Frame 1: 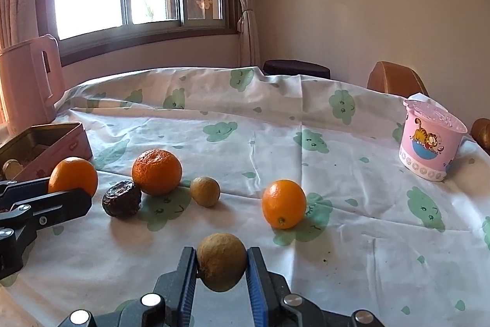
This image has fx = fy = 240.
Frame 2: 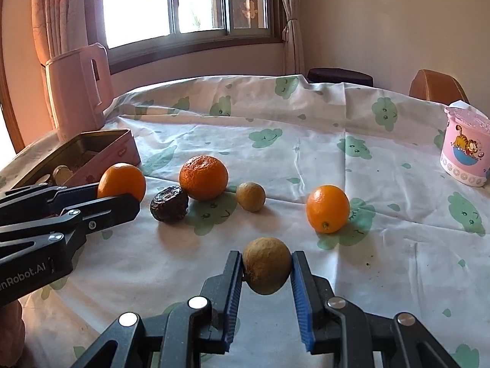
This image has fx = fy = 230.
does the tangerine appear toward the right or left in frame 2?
Left

